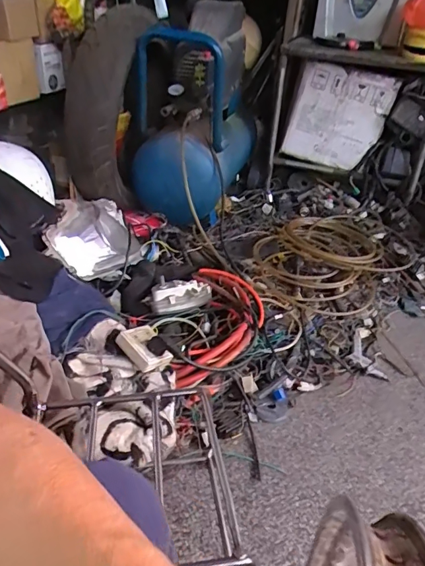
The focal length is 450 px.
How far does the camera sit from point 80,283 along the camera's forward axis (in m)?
0.89

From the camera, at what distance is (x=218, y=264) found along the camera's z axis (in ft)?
3.96

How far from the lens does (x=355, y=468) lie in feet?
2.63

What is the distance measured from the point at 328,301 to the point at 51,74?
1144 mm

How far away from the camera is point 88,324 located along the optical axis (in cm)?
84.7

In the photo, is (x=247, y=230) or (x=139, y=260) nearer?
(x=139, y=260)

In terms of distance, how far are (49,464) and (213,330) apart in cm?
76.6

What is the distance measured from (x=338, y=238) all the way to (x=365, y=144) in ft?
1.48

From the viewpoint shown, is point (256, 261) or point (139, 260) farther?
point (256, 261)

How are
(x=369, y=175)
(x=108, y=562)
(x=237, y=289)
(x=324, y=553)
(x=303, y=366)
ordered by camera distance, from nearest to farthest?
(x=108, y=562), (x=324, y=553), (x=303, y=366), (x=237, y=289), (x=369, y=175)

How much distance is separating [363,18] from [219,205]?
104.7 cm

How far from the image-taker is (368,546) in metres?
0.28

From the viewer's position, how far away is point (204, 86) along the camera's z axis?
1.38 m

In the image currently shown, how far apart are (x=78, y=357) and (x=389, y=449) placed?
598 mm

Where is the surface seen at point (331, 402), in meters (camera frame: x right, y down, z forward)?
(0.244, 0.246, 0.932)

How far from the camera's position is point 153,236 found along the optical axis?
4.117 feet

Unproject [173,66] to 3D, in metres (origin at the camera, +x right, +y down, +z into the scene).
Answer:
(-0.137, -0.753, 1.583)

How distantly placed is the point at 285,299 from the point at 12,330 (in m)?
0.65

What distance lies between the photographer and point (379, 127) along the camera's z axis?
1.64 m

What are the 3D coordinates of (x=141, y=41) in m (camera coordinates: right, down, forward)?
(-0.205, -0.697, 1.310)

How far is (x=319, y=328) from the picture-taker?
1.07 m

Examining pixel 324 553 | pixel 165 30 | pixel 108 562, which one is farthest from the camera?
pixel 165 30

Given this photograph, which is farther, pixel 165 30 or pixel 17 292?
pixel 165 30
